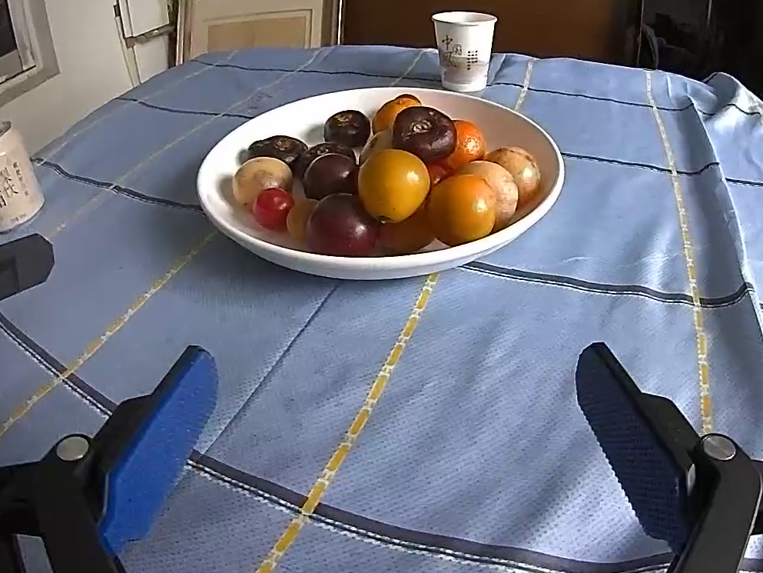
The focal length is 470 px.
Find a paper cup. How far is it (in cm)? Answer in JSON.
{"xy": [462, 51], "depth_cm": 50.3}
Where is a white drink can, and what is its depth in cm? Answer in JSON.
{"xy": [3, 188], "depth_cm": 31.2}
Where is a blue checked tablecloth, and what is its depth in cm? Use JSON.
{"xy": [549, 349], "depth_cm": 22.5}
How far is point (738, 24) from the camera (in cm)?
91.8
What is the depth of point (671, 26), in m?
1.00
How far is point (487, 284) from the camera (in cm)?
26.6
